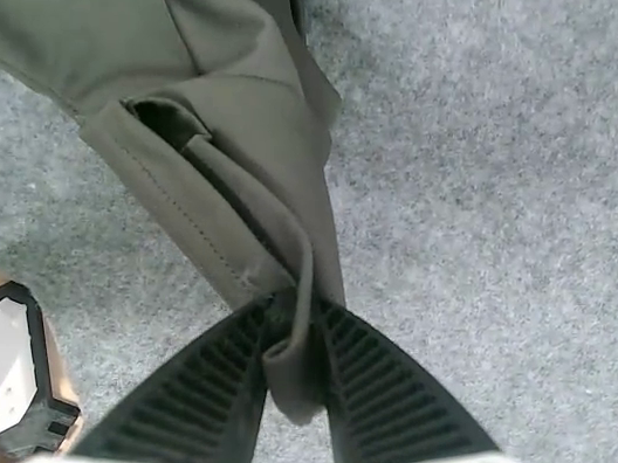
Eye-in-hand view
Looking through the camera, the spot at x=446, y=420 is about 8.8 centimeters away.
Looking through the camera, the spot at x=143, y=339 is about 26.5 centimeters away.
Looking through the camera, the spot at x=165, y=433 is about 8.6 centimeters away.
Looking through the camera, the spot at x=341, y=317 is about 12.4 centimeters away.
Looking through the camera, the spot at x=77, y=400 is about 27.3 centimeters away.
Looking through the camera, the spot at x=400, y=200 is about 25.8 centimeters away.
The spot at x=459, y=343 lies at roughly 29.6 centimeters from the camera.
Taking depth into account, the spot at x=341, y=317 and the spot at x=459, y=343 are 19.4 centimeters apart.
